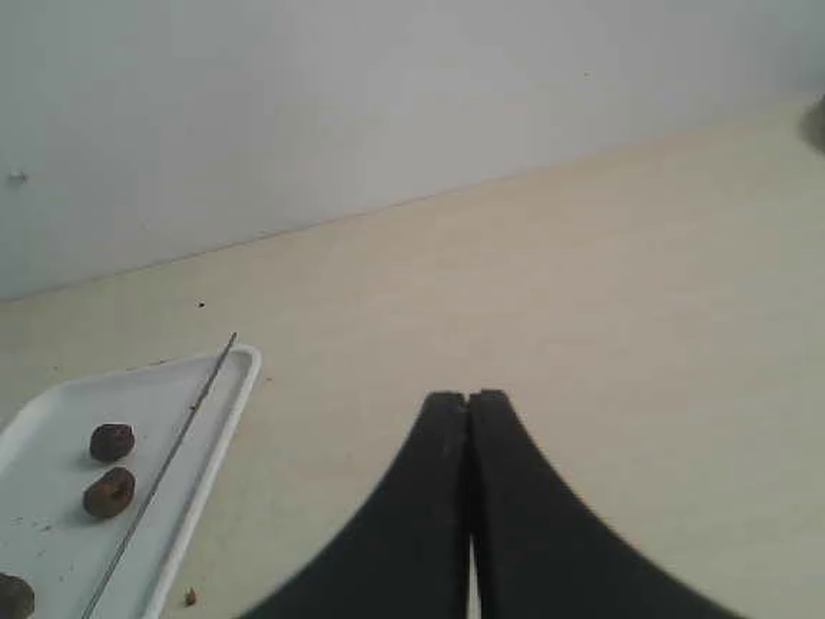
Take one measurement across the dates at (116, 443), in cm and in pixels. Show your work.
Actual size ≈ 2.7 cm
Endpoints: (89, 443), (133, 443)
Size in the image = 133 - 89 = 44 px
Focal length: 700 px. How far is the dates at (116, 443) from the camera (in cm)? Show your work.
Distance = focal length * actual size / size in the image = 700 * 2.7 / 44 = 43.0 cm
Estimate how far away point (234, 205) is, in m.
0.689
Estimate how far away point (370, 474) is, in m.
0.388
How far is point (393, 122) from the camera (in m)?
0.644
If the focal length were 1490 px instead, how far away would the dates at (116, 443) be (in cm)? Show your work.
Distance = focal length * actual size / size in the image = 1490 * 2.7 / 44 = 91.4 cm
